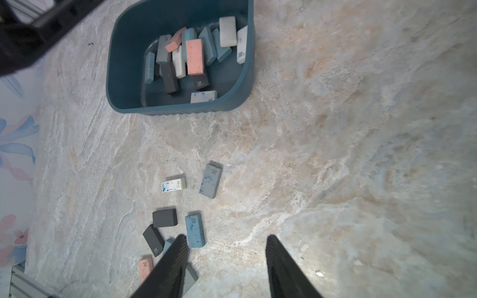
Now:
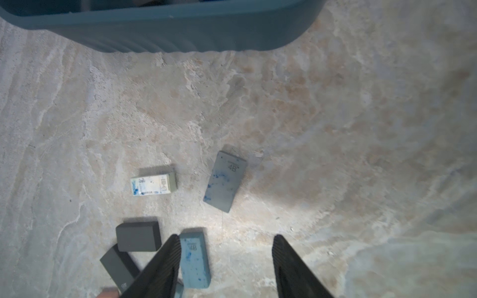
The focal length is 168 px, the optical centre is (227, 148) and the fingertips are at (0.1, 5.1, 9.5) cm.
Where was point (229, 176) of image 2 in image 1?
[212, 177]
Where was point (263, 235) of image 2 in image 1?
[233, 212]
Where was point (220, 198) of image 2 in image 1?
[208, 190]
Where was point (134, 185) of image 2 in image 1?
[163, 186]
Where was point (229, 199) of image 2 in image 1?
[212, 190]
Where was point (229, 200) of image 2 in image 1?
[213, 192]
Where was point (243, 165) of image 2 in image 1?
[219, 171]
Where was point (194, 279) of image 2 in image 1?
[194, 242]
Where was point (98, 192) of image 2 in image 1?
[143, 193]
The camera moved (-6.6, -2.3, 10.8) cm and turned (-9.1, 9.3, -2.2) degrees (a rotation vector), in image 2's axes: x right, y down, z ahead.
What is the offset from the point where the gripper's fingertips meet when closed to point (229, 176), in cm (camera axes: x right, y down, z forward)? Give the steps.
In image 1: (212, 177)
Lens distortion: small
Without the rotation = (212, 177) rotated by (9.1, -9.3, 2.2) degrees = (184, 149)
Parallax in x = 184 - 229 = -45 px
Pixels from centre = 184 - 227 = -43 px
Depth = (focal length * move right - pixels from centre * move ahead) / parallax = (168 * (-6.6) - (-43) * 10.8) / (-45) = (-1108.8 - (-464.4)) / (-45) = -644.4 / (-45) = 14.3 cm
Right of the camera ~ 0.1 cm
Down from the camera ~ 2.2 cm
From the fingertips = (right, down, depth) - fingertips = (0.1, 2.2, 14.3) - (0.1, 5.1, 9.5) = (0.0, -2.9, 4.8) cm
Between the fingers? no
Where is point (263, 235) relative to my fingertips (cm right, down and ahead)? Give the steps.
In image 1: (233, 212)
Lens distortion: small
Without the rotation = (233, 212) rotated by (9.1, -9.3, 2.2) degrees = (204, 183)
Parallax in x = 204 - 263 = -59 px
Pixels from centre = 204 - 227 = -23 px
Depth = (focal length * move right - pixels from centre * move ahead) / parallax = (168 * (-6.6) - (-23) * 10.8) / (-59) = (-1108.8 - (-248.4)) / (-59) = -860.4 / (-59) = 14.6 cm
Right of the camera ~ 3.1 cm
Down from the camera ~ 7.0 cm
From the fingertips = (right, down, depth) - fingertips = (3.1, 7.0, 14.6) - (0.1, 5.1, 9.5) = (3.0, 1.9, 5.1) cm
Between the fingers? no
